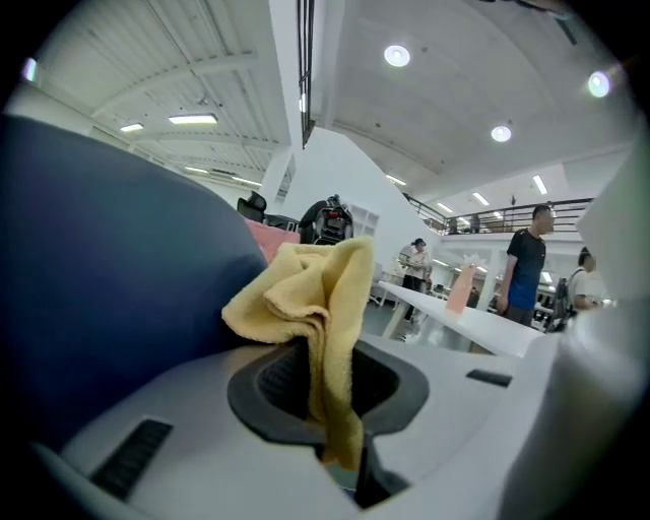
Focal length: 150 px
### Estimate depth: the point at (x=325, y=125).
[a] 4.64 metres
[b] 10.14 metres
a

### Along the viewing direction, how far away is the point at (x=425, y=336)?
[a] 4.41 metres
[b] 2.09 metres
b

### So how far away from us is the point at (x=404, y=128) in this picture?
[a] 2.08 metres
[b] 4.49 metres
b

